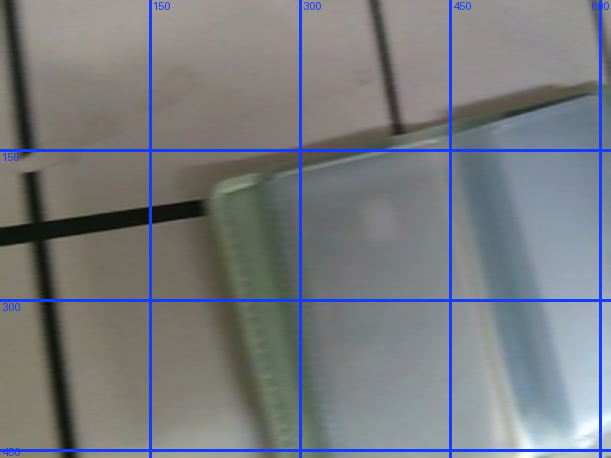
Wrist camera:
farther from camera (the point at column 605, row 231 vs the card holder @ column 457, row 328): point at column 605, row 231
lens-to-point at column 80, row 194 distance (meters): 0.141
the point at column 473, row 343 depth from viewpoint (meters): 0.178
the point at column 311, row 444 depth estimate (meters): 0.162
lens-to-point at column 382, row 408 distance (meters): 0.164
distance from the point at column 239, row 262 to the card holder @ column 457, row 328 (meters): 0.063
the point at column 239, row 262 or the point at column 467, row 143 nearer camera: point at column 239, row 262
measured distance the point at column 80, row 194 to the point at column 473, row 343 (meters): 0.109
